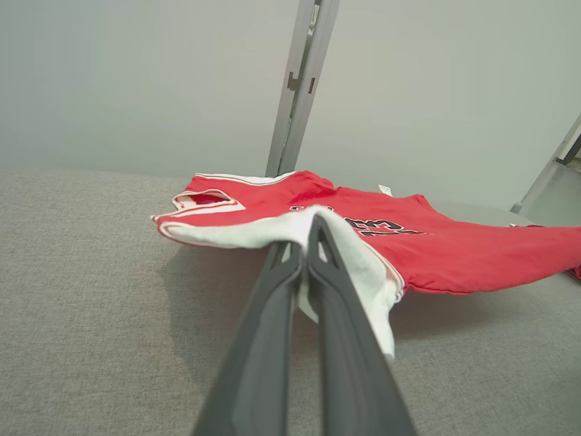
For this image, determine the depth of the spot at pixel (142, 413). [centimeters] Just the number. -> 18.0
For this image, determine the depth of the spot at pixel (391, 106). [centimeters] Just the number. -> 73.9
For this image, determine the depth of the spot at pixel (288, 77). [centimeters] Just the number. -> 63.9
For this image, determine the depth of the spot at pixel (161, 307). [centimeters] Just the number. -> 23.8
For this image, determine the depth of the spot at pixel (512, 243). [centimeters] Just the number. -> 28.1
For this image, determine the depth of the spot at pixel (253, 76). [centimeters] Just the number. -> 62.0
